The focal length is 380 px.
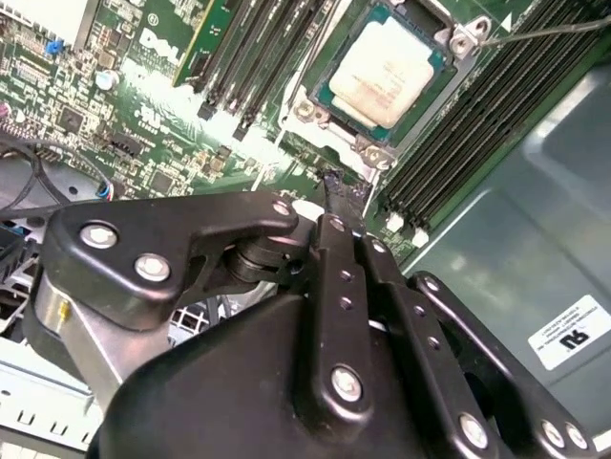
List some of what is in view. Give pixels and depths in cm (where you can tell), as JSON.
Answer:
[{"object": "cpu", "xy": [387, 73], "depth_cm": 19.1}, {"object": "thin wire lever", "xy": [544, 33]}]

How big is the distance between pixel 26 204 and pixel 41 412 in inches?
4.88

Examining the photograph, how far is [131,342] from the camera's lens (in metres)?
0.067

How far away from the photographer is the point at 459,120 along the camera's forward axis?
0.212 m

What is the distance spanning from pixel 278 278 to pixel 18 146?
184 mm

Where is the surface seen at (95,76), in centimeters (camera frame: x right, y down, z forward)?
(-11.1, -8.0, 20.1)

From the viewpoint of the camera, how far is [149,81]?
7.94 inches

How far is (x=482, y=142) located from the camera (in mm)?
214

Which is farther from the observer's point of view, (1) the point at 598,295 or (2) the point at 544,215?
(2) the point at 544,215

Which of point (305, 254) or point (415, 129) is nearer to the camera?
point (305, 254)

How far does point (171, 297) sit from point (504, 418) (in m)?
0.081

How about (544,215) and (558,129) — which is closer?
(544,215)

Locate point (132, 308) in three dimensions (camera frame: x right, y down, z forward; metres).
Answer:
(-0.030, 0.014, 0.066)

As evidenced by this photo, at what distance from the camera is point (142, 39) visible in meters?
0.191

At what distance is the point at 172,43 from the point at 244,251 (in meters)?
0.141

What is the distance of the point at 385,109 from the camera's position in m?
0.201

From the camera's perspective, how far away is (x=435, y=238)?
245mm

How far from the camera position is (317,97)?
200 mm
